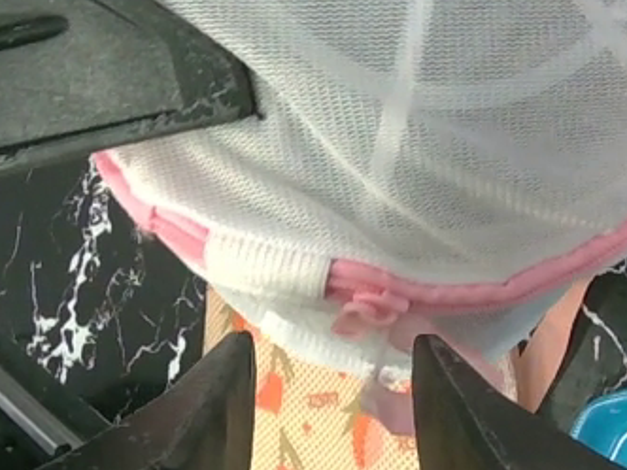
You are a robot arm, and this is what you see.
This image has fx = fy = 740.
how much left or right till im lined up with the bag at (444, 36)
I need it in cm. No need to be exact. right: 2 cm
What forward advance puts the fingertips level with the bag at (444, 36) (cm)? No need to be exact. 3 cm
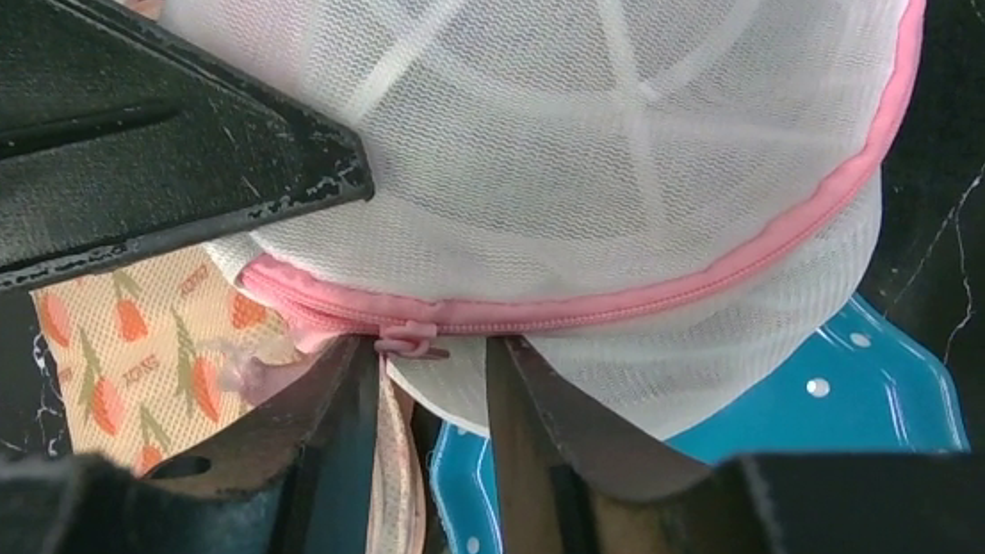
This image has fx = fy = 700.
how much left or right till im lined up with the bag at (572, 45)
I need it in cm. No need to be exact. right: 3 cm
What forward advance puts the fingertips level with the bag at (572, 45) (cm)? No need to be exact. 4 cm
